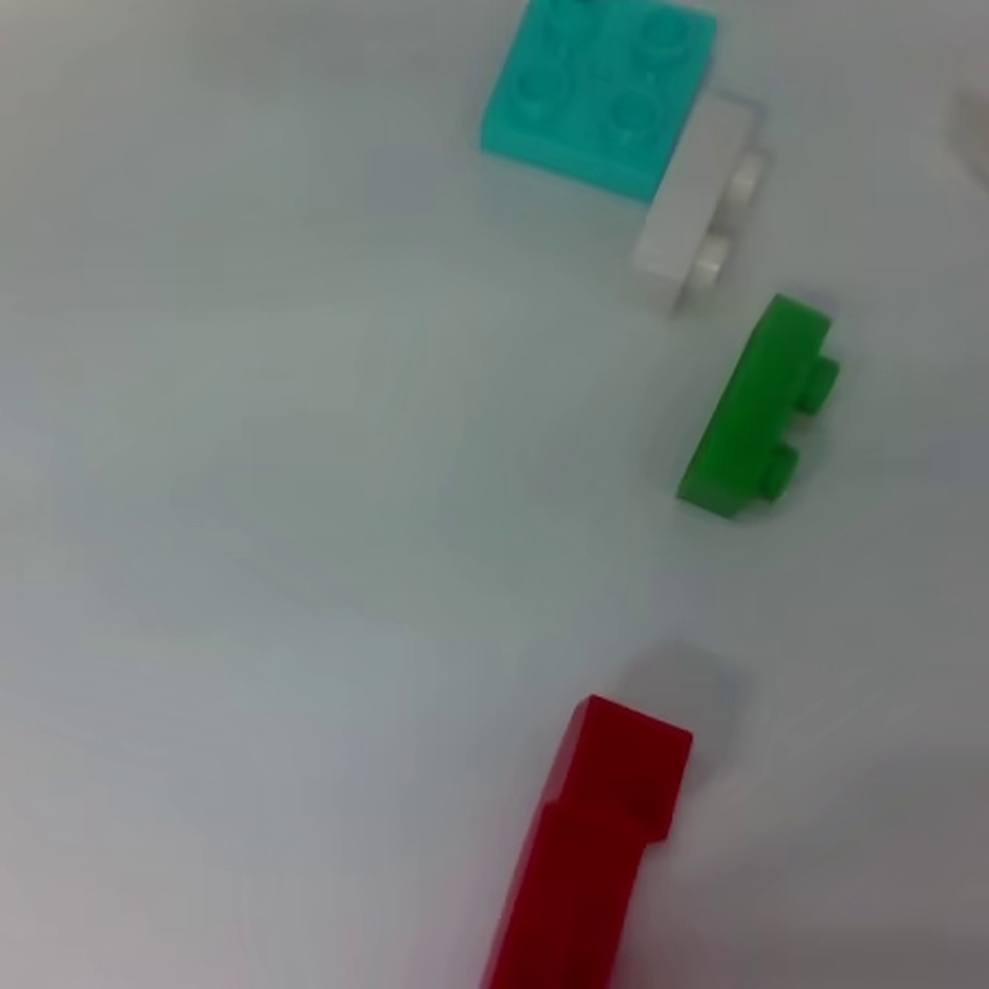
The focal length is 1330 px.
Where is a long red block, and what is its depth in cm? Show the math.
Position in the image: (587, 845)
Endpoints: (528, 837), (635, 876)
Size in the image = √((635 − 528)² + (876 − 837)²) = 114 px
True size ≈ 1.6 cm
Distance from the camera = focal length × true size / size in the image = 1330 × 1.6 / 114 = 18.7 cm
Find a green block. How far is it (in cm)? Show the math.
Position in the image: (757, 409)
Endpoints: (719, 515), (816, 310)
Size in the image = √((816 − 719)² + (515 − 310)²) = 227 px
True size ≈ 3.5 cm
Distance from the camera = focal length × true size / size in the image = 1330 × 3.5 / 227 = 20.5 cm
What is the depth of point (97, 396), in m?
0.224
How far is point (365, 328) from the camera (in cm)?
22.5
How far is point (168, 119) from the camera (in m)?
0.238
